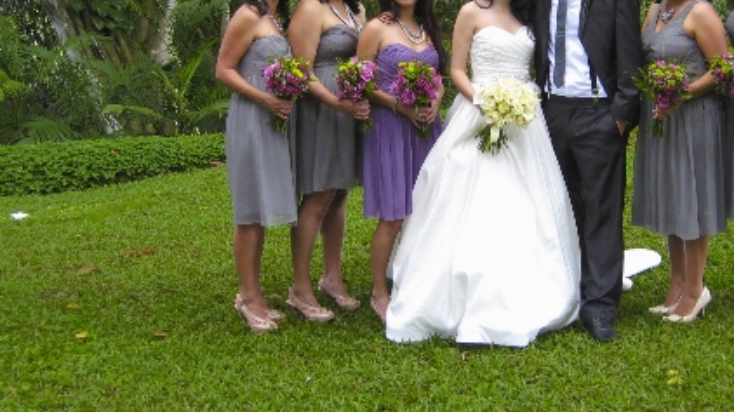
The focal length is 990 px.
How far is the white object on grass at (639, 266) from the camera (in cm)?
657.6
